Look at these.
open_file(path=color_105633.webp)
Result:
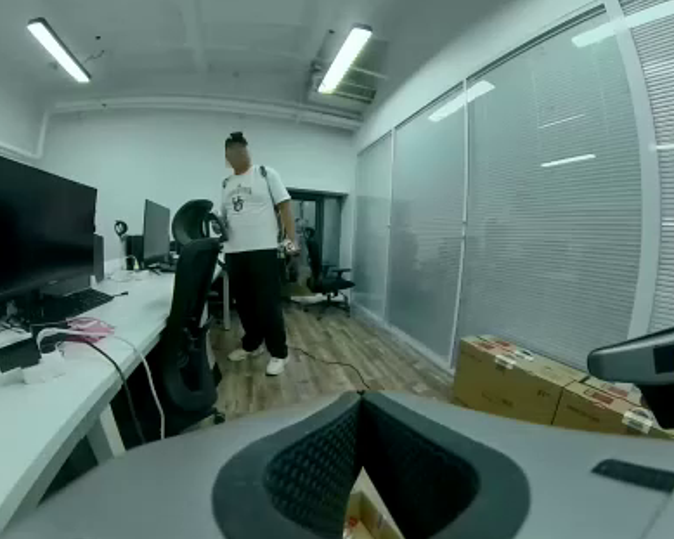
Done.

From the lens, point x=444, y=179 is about 6.6 feet away.
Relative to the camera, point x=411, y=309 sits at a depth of 8.1 feet.
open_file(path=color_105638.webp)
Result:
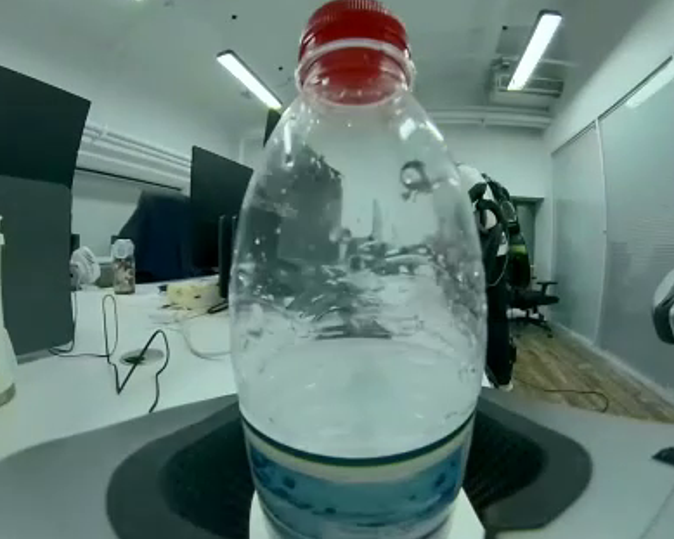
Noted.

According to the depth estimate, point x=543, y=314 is 9.8 feet from the camera.
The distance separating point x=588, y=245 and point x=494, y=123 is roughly 6.7 feet.
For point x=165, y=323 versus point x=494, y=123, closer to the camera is point x=165, y=323.
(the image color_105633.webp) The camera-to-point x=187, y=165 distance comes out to 10.2 feet.
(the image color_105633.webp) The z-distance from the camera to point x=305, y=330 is 9.2 feet.
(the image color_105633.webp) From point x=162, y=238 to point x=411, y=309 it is 7.3 feet.
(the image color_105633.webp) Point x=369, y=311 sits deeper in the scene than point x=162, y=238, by 5.4 feet.
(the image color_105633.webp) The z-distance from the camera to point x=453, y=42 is 5.6 feet.
